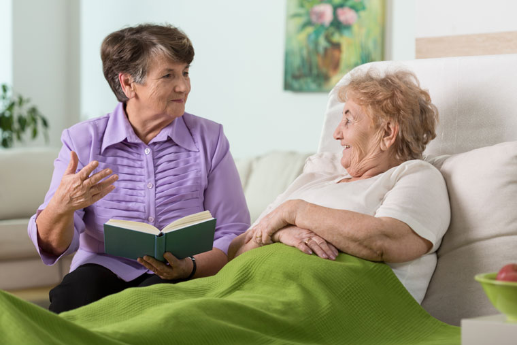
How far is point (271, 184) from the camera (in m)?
4.010
